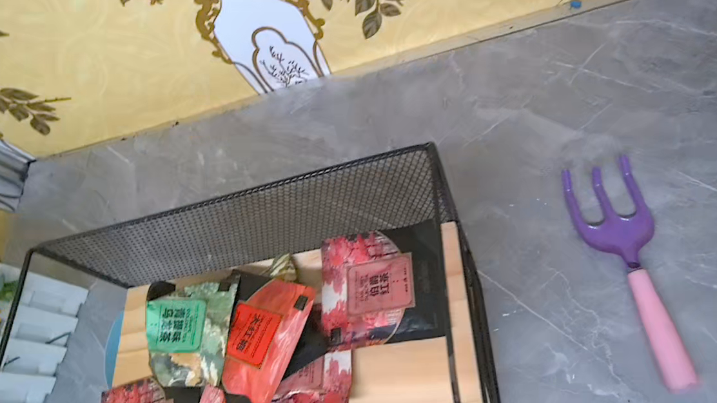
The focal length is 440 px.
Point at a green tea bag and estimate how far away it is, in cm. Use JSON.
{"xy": [188, 311], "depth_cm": 33.2}
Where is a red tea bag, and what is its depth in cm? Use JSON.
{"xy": [274, 303], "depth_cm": 32.1}
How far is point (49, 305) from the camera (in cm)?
56.8
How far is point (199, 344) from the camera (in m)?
0.322
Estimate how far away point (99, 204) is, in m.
0.670
